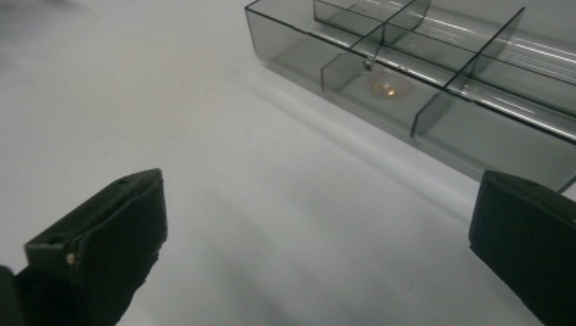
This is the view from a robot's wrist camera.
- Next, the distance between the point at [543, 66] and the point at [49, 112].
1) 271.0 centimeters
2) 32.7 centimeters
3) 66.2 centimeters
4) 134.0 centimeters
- 2) 32.7 centimeters
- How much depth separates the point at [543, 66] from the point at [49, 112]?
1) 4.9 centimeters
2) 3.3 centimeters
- 2) 3.3 centimeters
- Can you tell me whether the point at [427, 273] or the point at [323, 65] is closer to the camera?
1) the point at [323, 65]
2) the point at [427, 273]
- 2) the point at [427, 273]
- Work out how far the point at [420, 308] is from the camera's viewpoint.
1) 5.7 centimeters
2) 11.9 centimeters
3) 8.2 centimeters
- 2) 11.9 centimeters
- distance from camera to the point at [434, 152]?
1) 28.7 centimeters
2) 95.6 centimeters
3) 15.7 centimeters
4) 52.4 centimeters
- 3) 15.7 centimeters
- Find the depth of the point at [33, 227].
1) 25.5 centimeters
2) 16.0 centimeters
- 2) 16.0 centimeters
